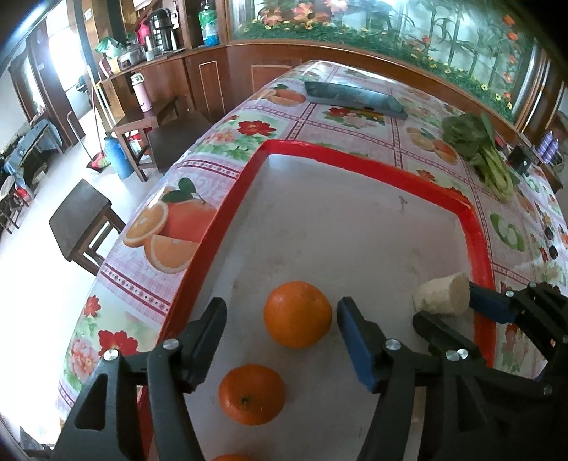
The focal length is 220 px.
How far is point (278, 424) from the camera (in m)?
0.092
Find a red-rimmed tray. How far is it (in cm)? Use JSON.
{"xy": [227, 209], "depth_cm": 13.6}
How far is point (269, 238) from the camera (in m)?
0.151
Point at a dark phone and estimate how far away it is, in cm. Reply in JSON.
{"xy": [355, 97], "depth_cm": 26.3}
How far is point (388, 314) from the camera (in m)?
0.125
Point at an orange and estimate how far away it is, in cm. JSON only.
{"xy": [297, 313], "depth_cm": 9.8}
